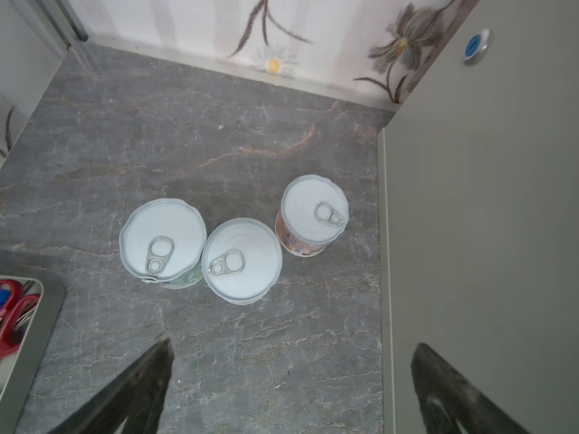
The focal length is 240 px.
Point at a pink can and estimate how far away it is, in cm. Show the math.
Pixel: (312, 216)
Endpoints: (280, 207), (346, 227)
Size in the image = √((346 - 280)² + (227 - 207)²) = 69 px
True size ≈ 7.3 cm
Depth = focal length × true size / size in the image = 240 × 7.3 / 69 = 25.4 cm
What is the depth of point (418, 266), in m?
0.246
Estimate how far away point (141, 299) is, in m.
0.258
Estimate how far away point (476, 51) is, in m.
0.210
